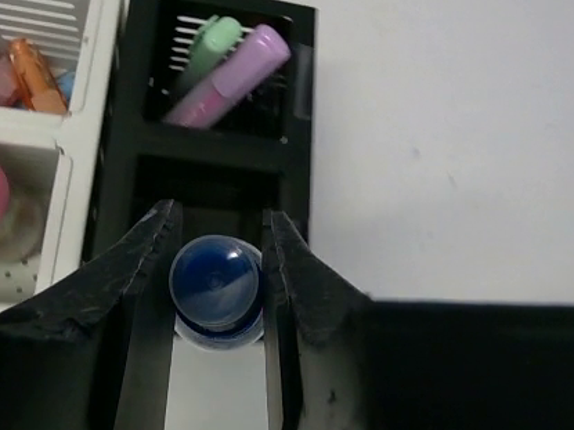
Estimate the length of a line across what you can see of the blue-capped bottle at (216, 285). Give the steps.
True size ≈ 2.6 cm
Opposite edges: (216, 235), (216, 349)
Apparent size = 349 − 235 = 114 px
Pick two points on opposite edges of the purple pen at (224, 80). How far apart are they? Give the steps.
True size ≈ 2.2 cm
Opposite edges: (215, 71), (242, 98)
Apparent size = √((242 − 215)² + (98 − 71)²) = 38 px
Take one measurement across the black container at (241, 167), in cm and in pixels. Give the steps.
True size ≈ 10.7 cm
Opposite edges: (105, 116), (310, 147)
Apparent size = √((310 − 105)² + (147 − 116)²) = 207 px
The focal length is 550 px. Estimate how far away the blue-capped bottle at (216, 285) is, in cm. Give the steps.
Distance from the camera = focal length × true size ÷ apparent size = 550 × 2.6 ÷ 114 = 12.5 cm
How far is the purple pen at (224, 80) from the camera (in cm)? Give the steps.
Distance from the camera = focal length × true size ÷ apparent size = 550 × 2.2 ÷ 38 = 31.8 cm
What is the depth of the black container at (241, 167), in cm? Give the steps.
Distance from the camera = focal length × true size ÷ apparent size = 550 × 10.7 ÷ 207 = 28.4 cm
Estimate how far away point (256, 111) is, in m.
0.322
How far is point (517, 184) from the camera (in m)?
0.462
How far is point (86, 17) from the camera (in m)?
0.310
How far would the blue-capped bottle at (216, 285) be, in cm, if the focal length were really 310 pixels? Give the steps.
Distance from the camera = focal length × true size ÷ apparent size = 310 × 2.6 ÷ 114 = 7.1 cm
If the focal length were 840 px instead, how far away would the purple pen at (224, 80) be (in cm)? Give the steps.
Distance from the camera = focal length × true size ÷ apparent size = 840 × 2.2 ÷ 38 = 48.6 cm
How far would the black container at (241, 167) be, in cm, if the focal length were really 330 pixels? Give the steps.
Distance from the camera = focal length × true size ÷ apparent size = 330 × 10.7 ÷ 207 = 17.1 cm
